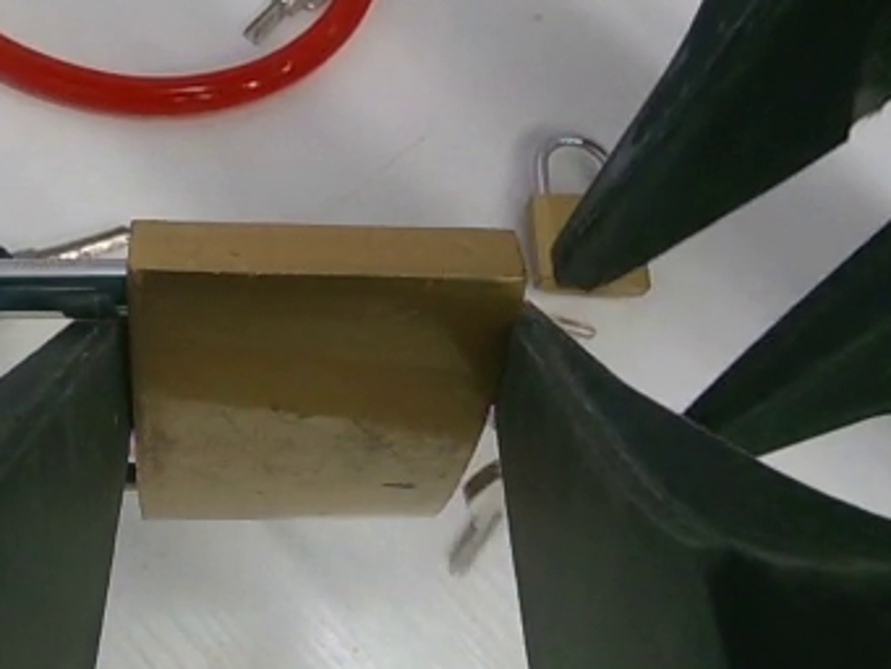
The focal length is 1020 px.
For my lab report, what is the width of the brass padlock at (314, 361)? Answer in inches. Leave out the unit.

1.9

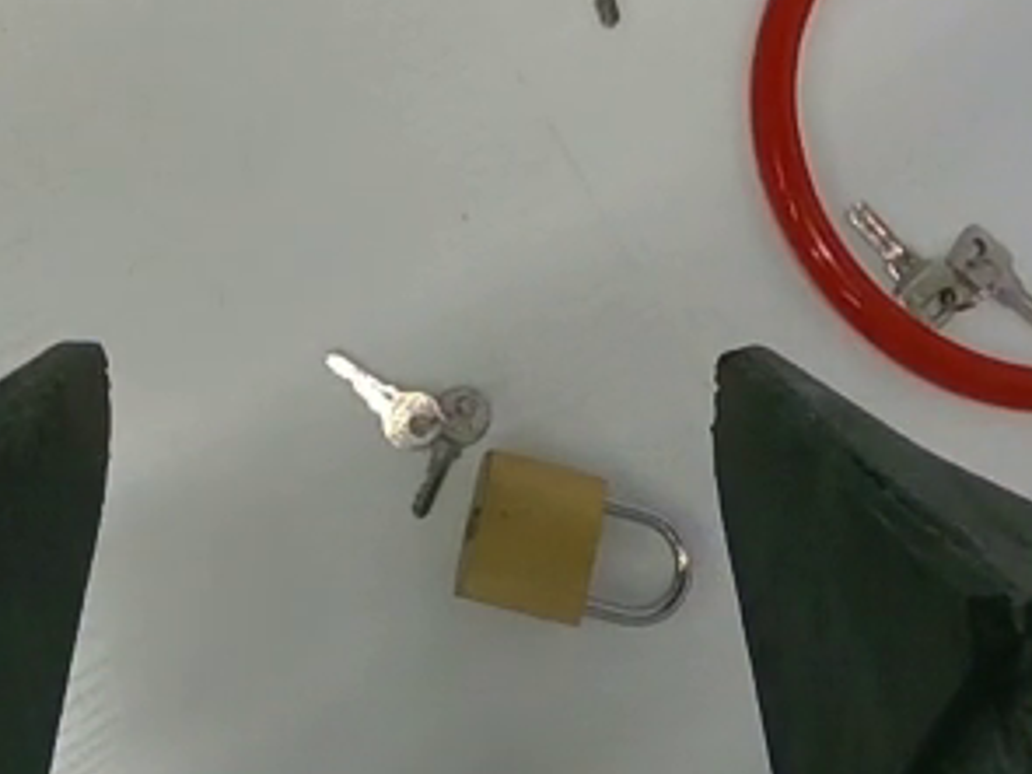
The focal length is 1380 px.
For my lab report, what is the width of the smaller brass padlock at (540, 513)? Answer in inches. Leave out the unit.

1.4

